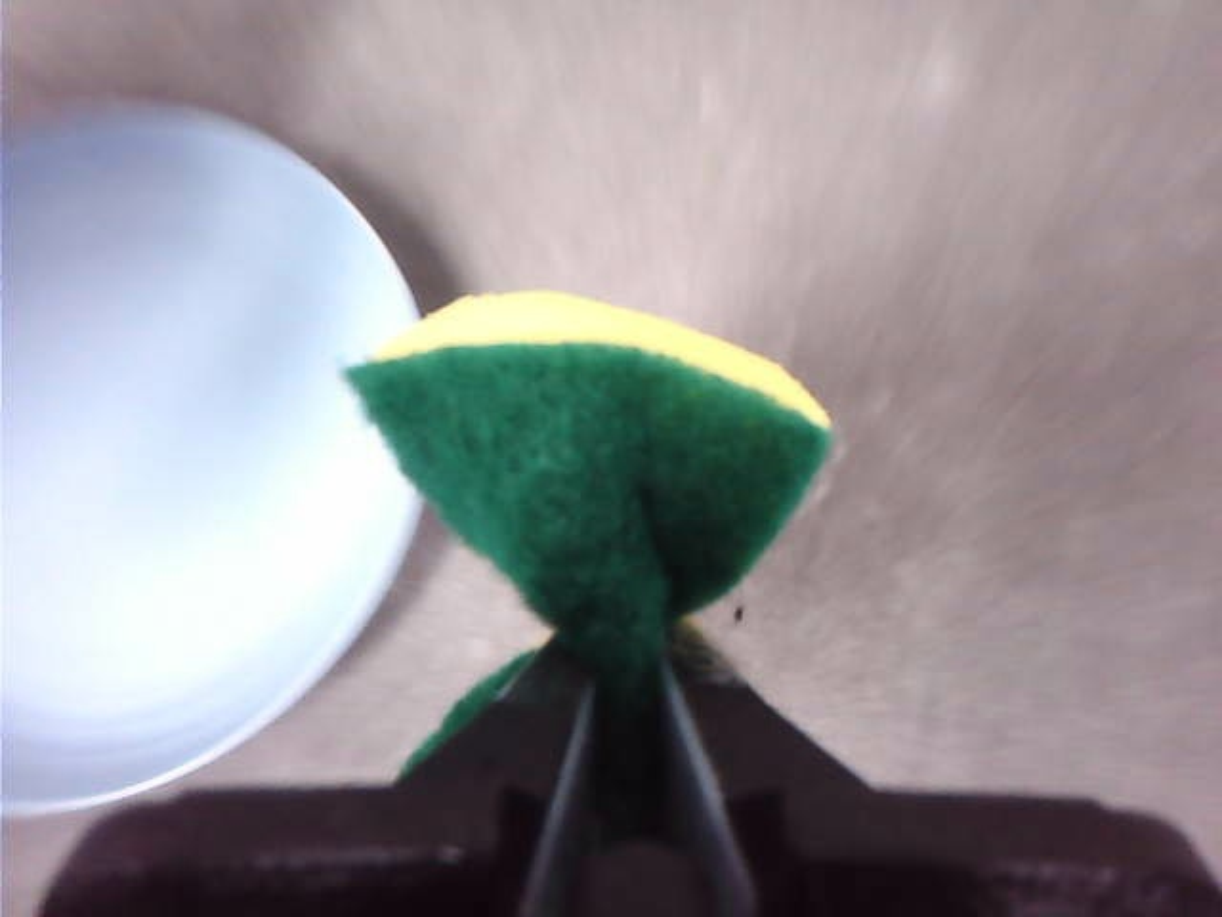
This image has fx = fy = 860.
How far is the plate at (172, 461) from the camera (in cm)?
25.2
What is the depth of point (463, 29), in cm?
29.7
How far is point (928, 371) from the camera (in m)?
0.263
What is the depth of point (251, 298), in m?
0.273
